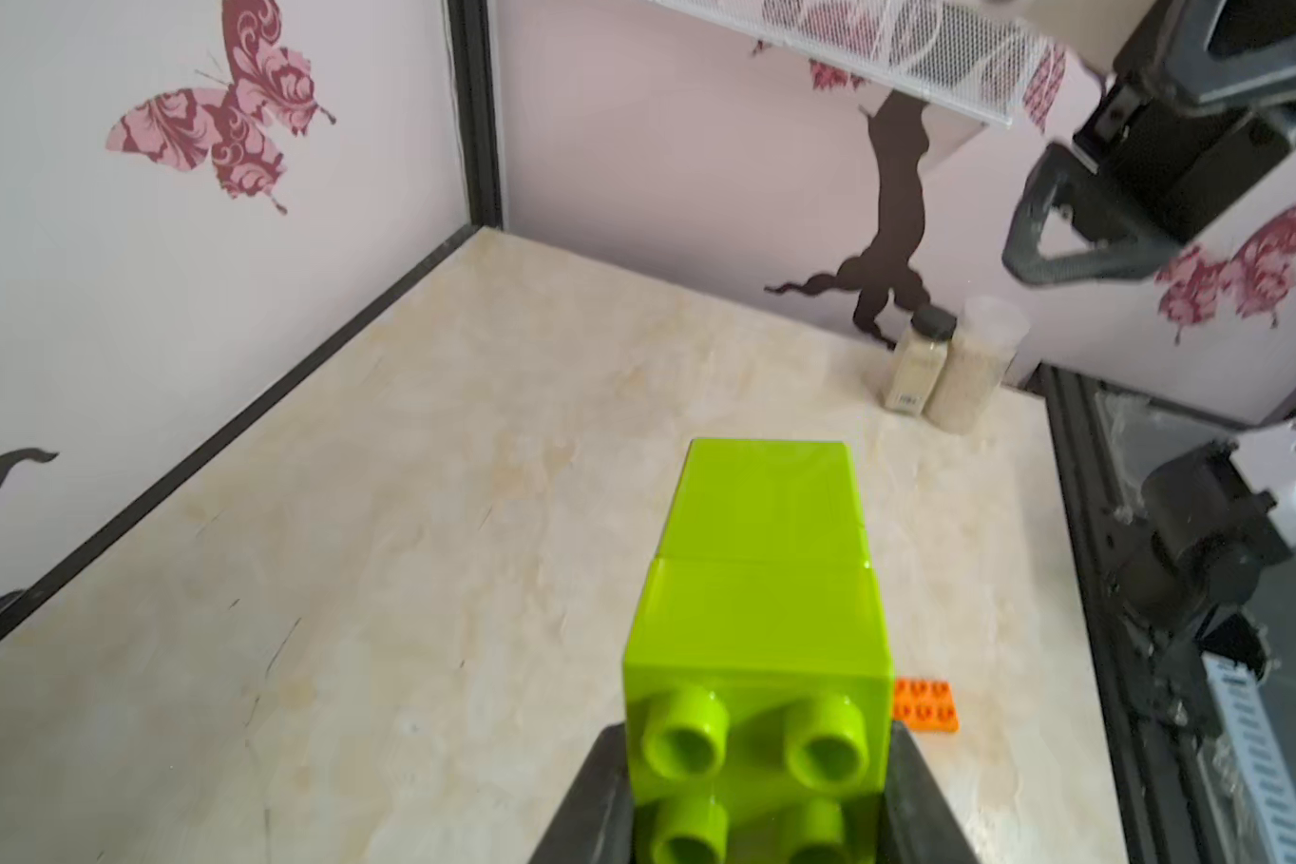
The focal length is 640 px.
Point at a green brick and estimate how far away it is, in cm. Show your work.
Position in the image: (757, 667)
Edges: (627, 717), (889, 717)
Apparent size = 889 − 627 = 262 px
Physical size ≈ 3.1 cm
Distance from the camera = focal length × physical size ÷ apparent size = 640 × 3.1 ÷ 262 = 7.6 cm
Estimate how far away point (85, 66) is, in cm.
39.0
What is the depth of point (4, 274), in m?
0.38
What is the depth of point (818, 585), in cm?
8.6
